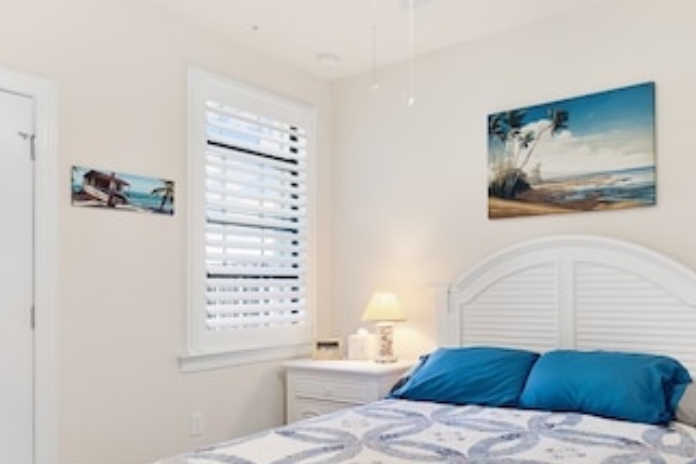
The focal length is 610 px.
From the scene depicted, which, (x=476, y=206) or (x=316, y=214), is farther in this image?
(x=316, y=214)

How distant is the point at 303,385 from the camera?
3.65 metres

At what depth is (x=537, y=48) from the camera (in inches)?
134

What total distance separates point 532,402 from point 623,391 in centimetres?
41

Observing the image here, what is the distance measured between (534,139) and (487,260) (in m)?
0.72

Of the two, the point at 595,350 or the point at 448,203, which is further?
the point at 448,203

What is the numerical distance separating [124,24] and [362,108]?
1542 millimetres

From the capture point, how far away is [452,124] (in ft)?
12.2

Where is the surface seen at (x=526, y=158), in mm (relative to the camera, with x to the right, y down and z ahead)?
(1010, -403, 3360)

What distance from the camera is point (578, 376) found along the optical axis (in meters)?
2.56

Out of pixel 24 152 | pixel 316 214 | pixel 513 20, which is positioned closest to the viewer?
pixel 24 152

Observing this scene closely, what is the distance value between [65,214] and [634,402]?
267 centimetres

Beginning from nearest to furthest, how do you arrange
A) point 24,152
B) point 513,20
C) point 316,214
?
point 24,152 → point 513,20 → point 316,214

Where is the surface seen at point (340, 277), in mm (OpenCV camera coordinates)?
(-35, 330, 4249)

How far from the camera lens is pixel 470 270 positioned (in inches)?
136

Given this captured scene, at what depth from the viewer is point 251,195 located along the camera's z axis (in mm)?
3857

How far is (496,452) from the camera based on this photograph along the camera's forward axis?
1993mm

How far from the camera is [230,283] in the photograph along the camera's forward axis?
368 cm

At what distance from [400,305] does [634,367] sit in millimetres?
1631

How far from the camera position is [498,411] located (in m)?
2.63

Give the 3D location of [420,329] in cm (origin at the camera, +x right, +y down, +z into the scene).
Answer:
(47, 63, 378)

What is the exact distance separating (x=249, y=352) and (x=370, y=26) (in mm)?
2039

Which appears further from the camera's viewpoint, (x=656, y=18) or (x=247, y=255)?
(x=247, y=255)
